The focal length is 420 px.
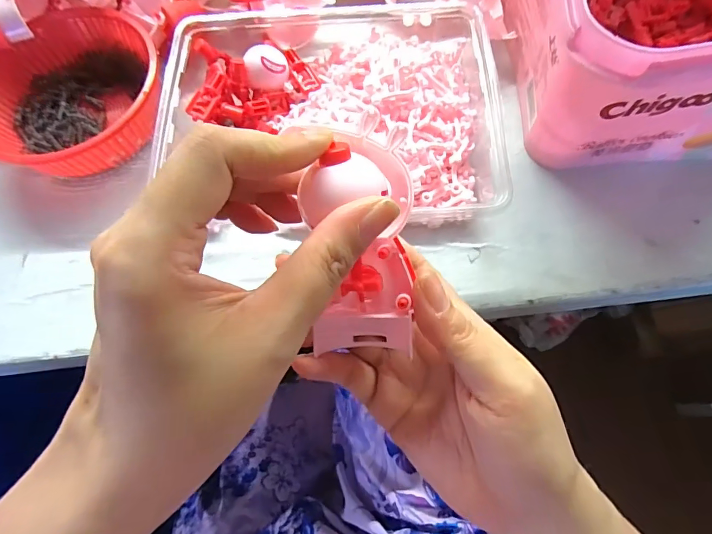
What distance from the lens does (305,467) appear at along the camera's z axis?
0.472 m

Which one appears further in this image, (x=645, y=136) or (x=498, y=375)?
(x=645, y=136)

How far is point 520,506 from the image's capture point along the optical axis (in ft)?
0.580

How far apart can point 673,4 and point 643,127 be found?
0.453 feet

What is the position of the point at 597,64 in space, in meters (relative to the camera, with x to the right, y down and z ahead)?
(0.122, -0.102, 0.213)

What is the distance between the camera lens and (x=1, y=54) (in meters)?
0.309

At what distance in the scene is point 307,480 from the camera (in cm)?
45.8

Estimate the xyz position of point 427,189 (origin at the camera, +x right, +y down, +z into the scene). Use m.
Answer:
(0.048, -0.052, 0.286)

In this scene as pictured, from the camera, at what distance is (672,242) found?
11.05 inches

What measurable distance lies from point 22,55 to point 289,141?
323mm

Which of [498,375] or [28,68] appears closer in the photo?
[498,375]

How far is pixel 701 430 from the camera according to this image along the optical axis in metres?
0.852

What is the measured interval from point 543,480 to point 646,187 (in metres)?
0.231

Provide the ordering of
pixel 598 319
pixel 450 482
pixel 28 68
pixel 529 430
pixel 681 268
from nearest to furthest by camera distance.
1. pixel 529 430
2. pixel 450 482
3. pixel 681 268
4. pixel 28 68
5. pixel 598 319

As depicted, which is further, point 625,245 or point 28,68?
point 28,68

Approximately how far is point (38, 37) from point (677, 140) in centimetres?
47.4

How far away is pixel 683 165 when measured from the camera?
0.302m

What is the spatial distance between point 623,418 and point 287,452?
33.95 inches

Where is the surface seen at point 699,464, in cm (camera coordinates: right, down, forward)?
(69.8, 40.1, 87.8)

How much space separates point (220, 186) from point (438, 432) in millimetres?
146

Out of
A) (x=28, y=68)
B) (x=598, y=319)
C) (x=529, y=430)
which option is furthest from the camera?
(x=598, y=319)

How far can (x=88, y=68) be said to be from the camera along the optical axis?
1.113ft

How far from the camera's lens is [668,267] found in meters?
0.273
